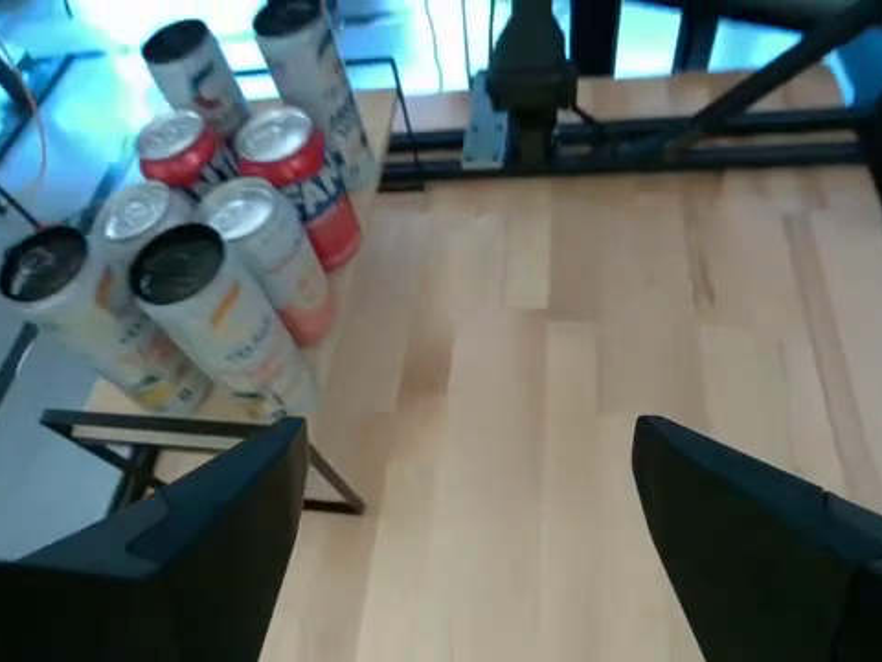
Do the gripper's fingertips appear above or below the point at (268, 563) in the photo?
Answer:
In the photo, the gripper's fingertips are above the point at (268, 563).
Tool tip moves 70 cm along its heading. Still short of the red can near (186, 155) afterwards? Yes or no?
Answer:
no
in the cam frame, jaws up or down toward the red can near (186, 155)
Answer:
Should be up.
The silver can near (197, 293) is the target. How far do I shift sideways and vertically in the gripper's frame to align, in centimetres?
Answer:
Move the gripper 11.7 cm left and 2.6 cm down.
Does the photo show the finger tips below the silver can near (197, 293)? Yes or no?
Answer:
Yes.
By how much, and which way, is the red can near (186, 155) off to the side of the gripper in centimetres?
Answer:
Close to 17.1 cm left.
